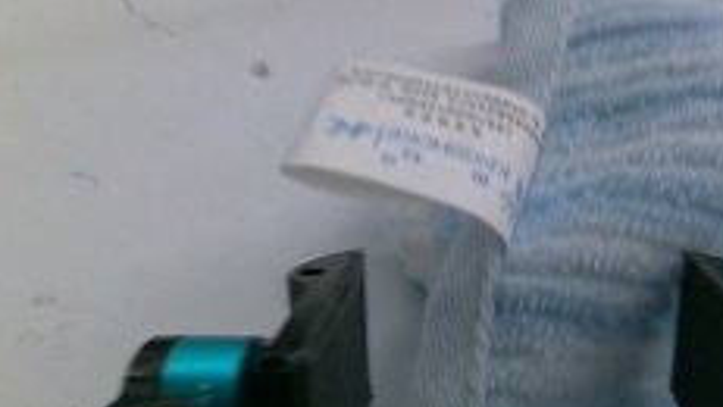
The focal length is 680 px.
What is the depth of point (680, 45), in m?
0.11
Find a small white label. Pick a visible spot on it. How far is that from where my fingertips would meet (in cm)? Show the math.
Where the fingertips would meet: pixel (515, 317), depth ≈ 11.4 cm
Small white label: pixel (420, 136), depth ≈ 10.3 cm
Forward = object depth - fingertip depth = 10.3 - 11.4 = -1.1 cm
Right of the fingertips ≈ -1.5 cm
Down from the fingertips ≈ -2.8 cm
Straight-line distance = √(forward² + right² + down²) = √((-1.1)² + (-1.5)² + (-2.8)²) = 3.4 cm
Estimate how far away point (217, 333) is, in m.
0.14
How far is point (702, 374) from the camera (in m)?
0.08
